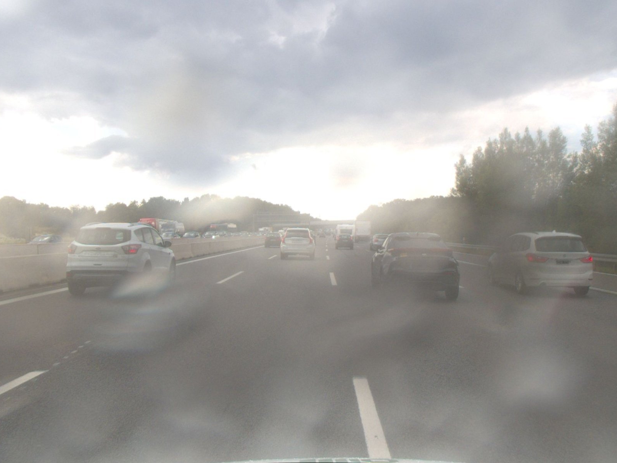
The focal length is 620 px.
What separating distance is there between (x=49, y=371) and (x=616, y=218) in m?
32.4

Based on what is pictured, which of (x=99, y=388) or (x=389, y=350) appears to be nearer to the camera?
(x=99, y=388)

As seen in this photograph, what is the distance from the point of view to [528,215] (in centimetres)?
5157

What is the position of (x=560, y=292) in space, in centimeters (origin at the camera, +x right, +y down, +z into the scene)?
(605, 139, 1491)

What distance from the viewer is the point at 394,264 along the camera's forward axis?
13112 mm

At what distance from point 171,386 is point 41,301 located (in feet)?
24.5

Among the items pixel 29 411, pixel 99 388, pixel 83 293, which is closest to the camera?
pixel 29 411

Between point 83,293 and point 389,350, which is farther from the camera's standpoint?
point 83,293

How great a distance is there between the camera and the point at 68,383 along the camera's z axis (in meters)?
6.48

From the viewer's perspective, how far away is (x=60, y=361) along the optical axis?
7259 millimetres

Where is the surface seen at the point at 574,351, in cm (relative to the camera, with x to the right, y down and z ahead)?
(354, 153, 827)

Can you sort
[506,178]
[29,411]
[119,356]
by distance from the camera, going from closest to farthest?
[29,411], [119,356], [506,178]

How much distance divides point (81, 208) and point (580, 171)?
31487mm

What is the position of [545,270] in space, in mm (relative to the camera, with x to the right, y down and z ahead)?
(5726, 890, 15002)

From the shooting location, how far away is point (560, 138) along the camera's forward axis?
1982 inches

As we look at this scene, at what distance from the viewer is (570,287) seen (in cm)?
1478

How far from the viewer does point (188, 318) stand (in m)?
11.3

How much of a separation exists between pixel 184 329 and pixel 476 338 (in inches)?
179

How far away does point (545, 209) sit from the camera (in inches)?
2043

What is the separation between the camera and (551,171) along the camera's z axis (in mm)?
50017

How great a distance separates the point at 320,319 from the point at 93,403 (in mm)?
6050

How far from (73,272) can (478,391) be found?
29.8 feet

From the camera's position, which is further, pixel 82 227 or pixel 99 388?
pixel 82 227
